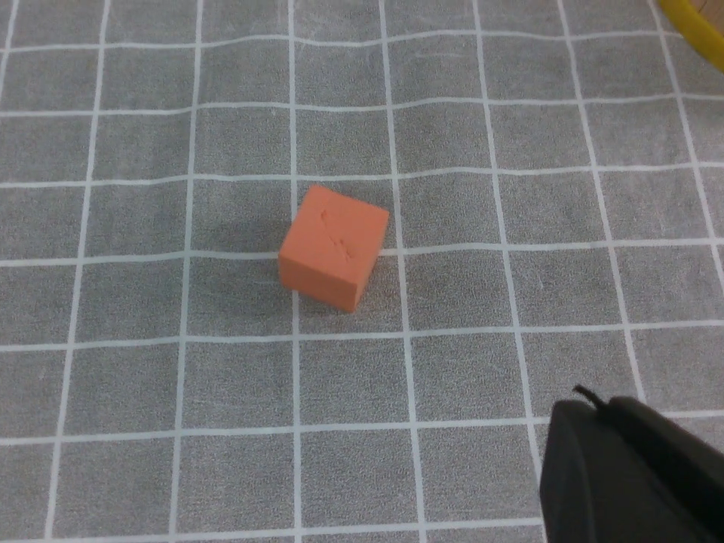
Estimate the camera's range to point [594, 351].
~29.5 centimetres
Determine whether point [34, 81] is positioned farther from the camera than point [358, 274].
yes
From where this photo was taken, how far away is point [115, 389]?
~27.7 centimetres
distance camera point [637, 259]
~31.3 centimetres
